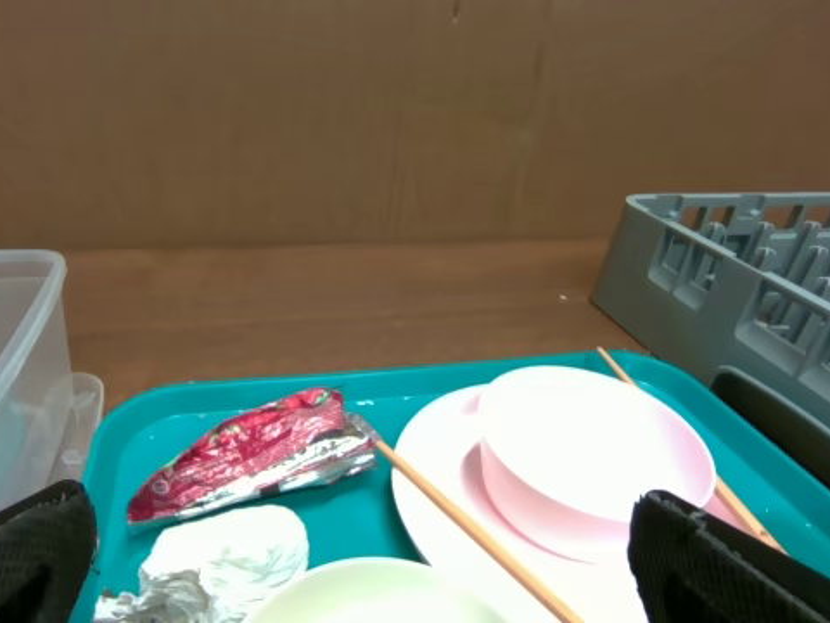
Taken left-right from the claw, the teal tray seen at (149, 430) is located 13.4 cm left.
Of the chopstick seen at (727, 495) and the white bowl seen at (360, 589), the one closer to the gripper's fingertips is the white bowl.
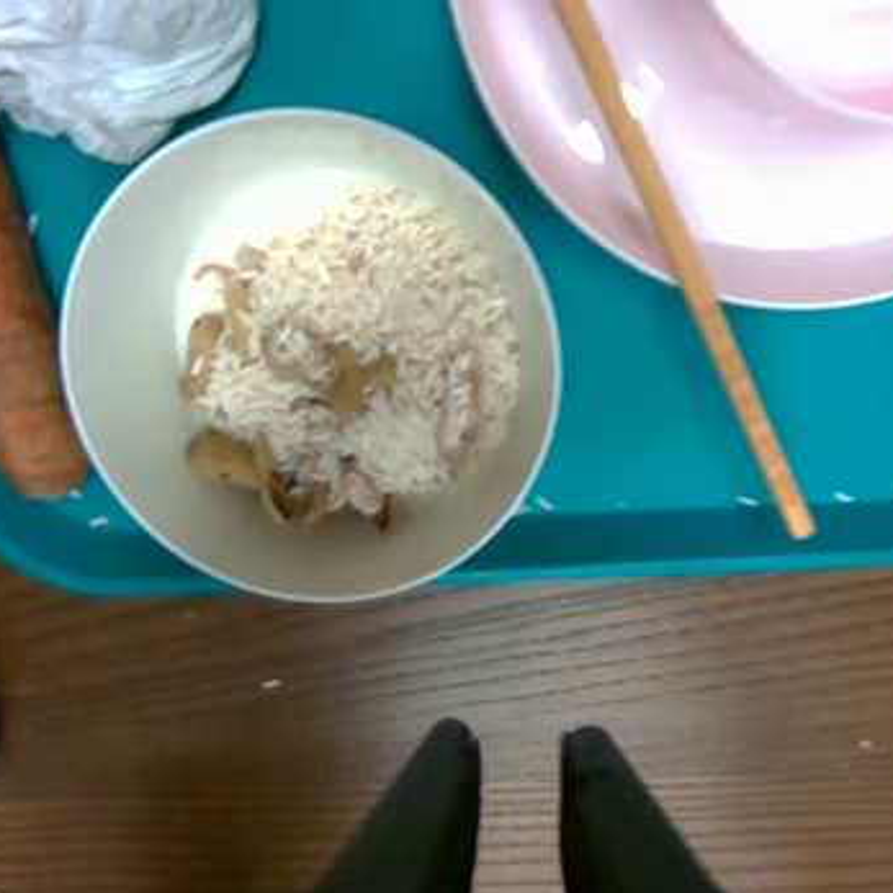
Taken left-right from the claw, the white bowl seen at (266, 165) is located 6.4 cm left.
Of the pinkish plate seen at (842, 207) and the chopstick seen at (598, 63), the one closer to the gripper's fingertips is the chopstick.
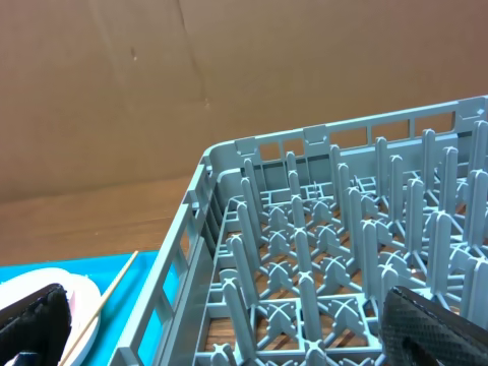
Taken left-right from the claw, the grey dish rack seen at (416, 211) is located 17.5 cm right.
